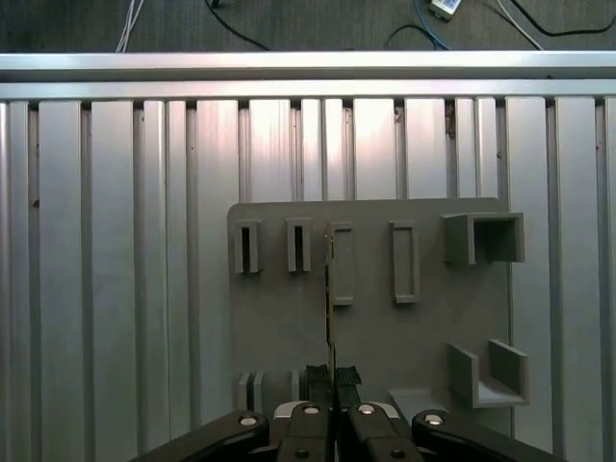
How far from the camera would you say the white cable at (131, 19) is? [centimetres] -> ~112.0 centimeters.
